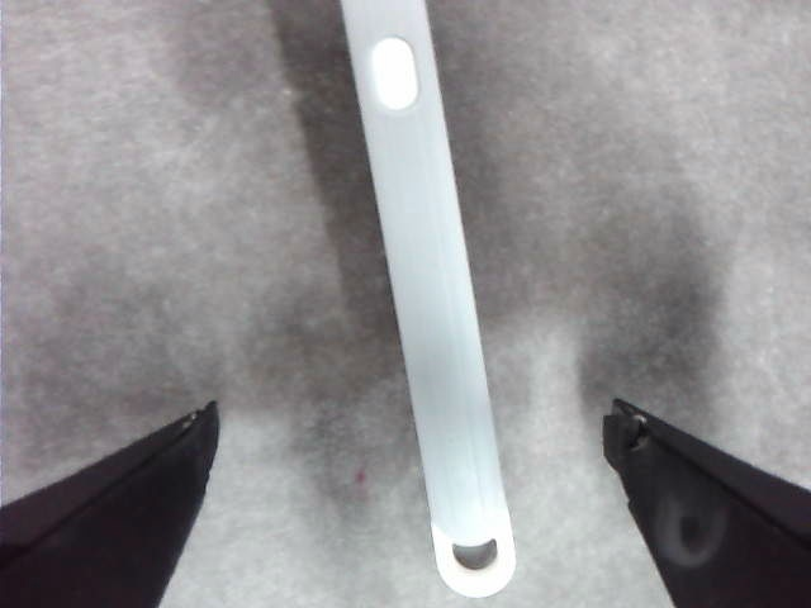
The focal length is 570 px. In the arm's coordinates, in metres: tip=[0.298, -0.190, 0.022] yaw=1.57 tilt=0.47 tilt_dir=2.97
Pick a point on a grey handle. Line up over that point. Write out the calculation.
Grey handle: pixel (425, 318)
Spot straight below the gripper: (414, 421)
Offset right in the image ≈ 0.001 m
Offset up in the image ≈ 0.023 m
Image right, in the arm's axes = (cos(yaw), sin(yaw)) = (cos(1.57), sin(1.57)) = (0.001, 1.000)
Image up, in the arm's axes = (-sin(yaw), cos(yaw)) = (-1.000, 0.001)
Move = offset right × image right + offset up × image up = 0.001 × (0.001, 1.000) + 0.023 × (-1.000, 0.001) = (-0.023, 0.001) m
Goal = tip + move = (0.298, -0.190) + (-0.023, 0.001) = (0.275, -0.189) m
Distance to move = √((-0.023)² + 0.001²) = 0.023 m
Already lined up (within 0.02 m)? 0.023 ≥ 0.02, so no
